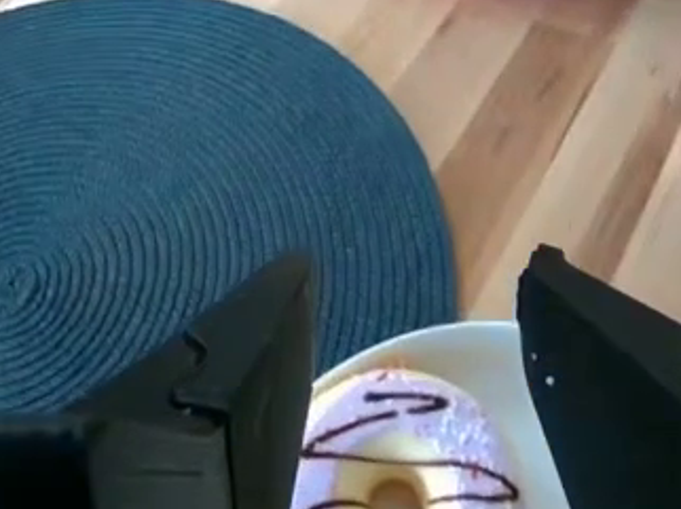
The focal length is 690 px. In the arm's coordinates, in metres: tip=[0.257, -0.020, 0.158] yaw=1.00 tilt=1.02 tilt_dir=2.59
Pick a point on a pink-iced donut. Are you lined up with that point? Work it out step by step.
Pink-iced donut: at (392, 465)
Spot straight below the gripper: (414, 500)
Offset right in the image ~ -0.007 m
Offset up in the image ~ 0.011 m
Image right, in the arm's axes = (cos(yaw), sin(yaw)) = (cos(1.00), sin(1.00)) = (0.540, 0.841)
Image up, in the arm's axes = (-sin(yaw), cos(yaw)) = (-0.841, 0.540)
Move = offset right * image right + offset up * image up = -0.007 * (0.540, 0.841) + 0.011 * (-0.841, 0.540) = (-0.013, 0.000) m
Target = tip + move = (0.257, -0.020) + (-0.013, 0.000) = (0.244, -0.020) m
Distance to move = sqrt((-0.013)**2 + 0.000**2) = 0.013 m
Lined up (within 0.02 m)? 0.013 < 0.02, so yes
